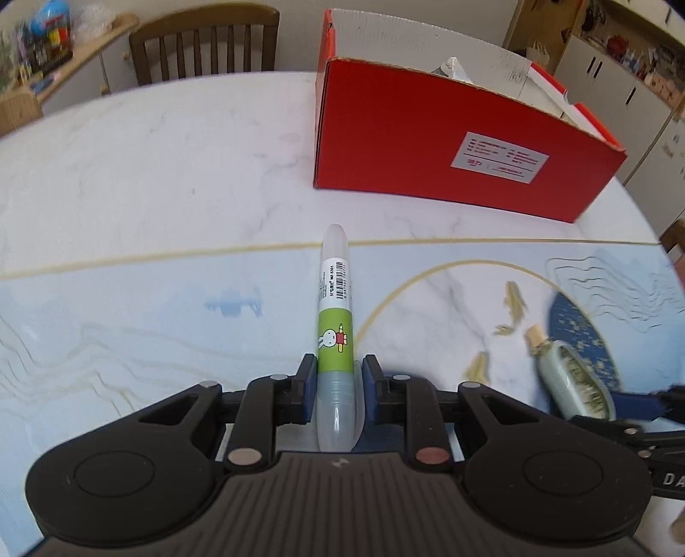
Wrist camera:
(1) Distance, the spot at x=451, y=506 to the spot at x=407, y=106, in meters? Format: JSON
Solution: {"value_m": 0.207}
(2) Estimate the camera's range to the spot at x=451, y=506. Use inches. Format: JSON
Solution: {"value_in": 1.7}
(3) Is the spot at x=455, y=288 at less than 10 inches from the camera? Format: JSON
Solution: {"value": true}
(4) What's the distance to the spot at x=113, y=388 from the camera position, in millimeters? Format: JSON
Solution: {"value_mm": 148}
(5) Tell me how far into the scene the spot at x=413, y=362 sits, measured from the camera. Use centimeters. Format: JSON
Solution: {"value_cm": 18.3}
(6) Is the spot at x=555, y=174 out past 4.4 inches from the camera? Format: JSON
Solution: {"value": true}
